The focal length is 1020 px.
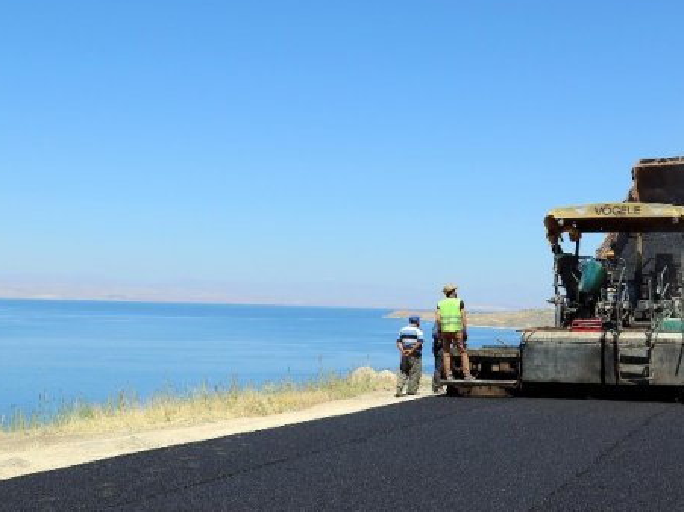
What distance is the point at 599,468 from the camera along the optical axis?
863 cm

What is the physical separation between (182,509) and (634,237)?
38.5 ft

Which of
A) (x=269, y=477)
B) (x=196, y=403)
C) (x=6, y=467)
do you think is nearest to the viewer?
(x=269, y=477)

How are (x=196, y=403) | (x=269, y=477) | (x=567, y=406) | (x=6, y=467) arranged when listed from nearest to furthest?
(x=269, y=477) < (x=6, y=467) < (x=567, y=406) < (x=196, y=403)

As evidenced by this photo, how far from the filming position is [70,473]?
8553 millimetres

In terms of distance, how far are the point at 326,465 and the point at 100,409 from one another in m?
8.59

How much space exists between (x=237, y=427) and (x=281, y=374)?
26.8 m

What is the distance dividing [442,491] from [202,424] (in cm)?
667

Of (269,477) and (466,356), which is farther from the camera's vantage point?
(466,356)

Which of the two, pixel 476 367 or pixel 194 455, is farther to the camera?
pixel 476 367

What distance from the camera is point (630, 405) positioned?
13.9 meters

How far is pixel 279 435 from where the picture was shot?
35.8 ft

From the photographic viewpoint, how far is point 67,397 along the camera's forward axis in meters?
29.8

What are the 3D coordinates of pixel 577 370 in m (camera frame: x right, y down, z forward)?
(3.31, 1.62, 14.50)

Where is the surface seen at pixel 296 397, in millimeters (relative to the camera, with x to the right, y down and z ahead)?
(-776, 2420, 17460)

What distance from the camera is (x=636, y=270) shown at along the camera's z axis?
54.3 ft

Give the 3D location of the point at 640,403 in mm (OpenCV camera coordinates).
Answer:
(4090, 2027, 14098)

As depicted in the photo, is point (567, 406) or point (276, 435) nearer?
point (276, 435)

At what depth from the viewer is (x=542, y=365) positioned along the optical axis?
1469 cm

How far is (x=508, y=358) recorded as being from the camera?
15284 mm

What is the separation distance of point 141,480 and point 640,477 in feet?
13.0

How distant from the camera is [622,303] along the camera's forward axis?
1598cm

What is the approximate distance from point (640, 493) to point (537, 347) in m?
7.17
